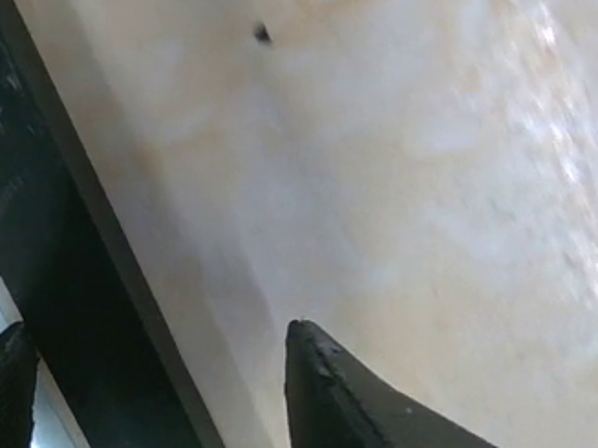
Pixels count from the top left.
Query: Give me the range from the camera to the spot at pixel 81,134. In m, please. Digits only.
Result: 0.151
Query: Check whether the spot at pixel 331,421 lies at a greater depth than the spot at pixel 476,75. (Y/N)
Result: N
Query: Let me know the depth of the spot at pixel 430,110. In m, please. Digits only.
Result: 0.158
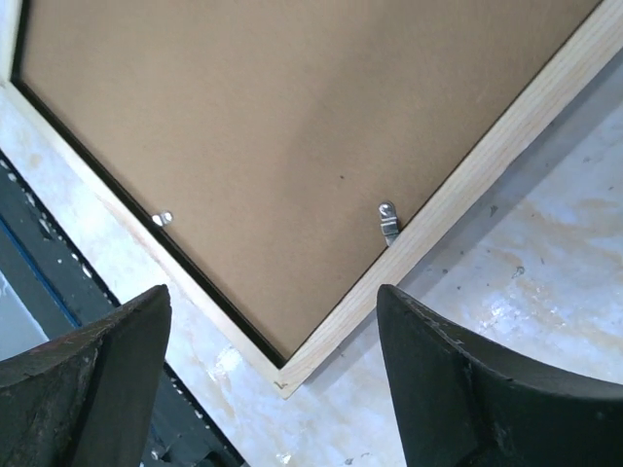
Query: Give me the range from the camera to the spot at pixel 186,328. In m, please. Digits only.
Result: 0.313
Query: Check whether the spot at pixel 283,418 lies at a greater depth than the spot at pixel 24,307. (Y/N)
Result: N
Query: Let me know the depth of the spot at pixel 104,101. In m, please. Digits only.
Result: 0.281
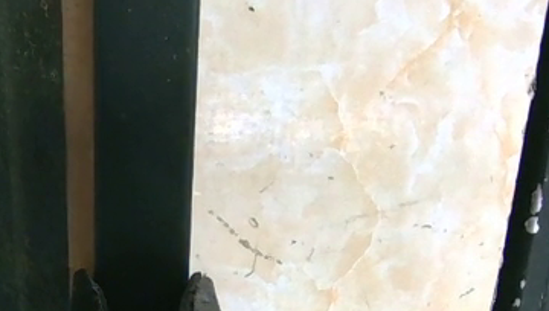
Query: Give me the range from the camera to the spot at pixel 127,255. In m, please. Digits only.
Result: 0.135
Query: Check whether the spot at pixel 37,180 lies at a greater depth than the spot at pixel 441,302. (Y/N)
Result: N
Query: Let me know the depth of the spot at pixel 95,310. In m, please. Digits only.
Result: 0.117
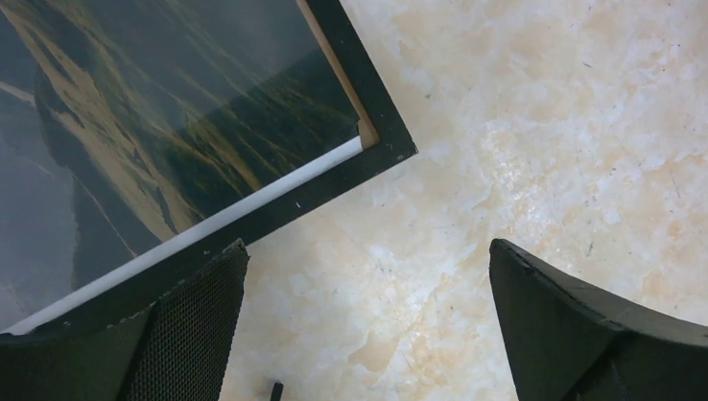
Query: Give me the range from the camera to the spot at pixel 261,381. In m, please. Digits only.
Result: 0.320
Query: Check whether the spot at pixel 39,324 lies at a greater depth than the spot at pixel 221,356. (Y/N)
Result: Y
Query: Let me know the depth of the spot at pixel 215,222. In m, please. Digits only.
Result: 0.311
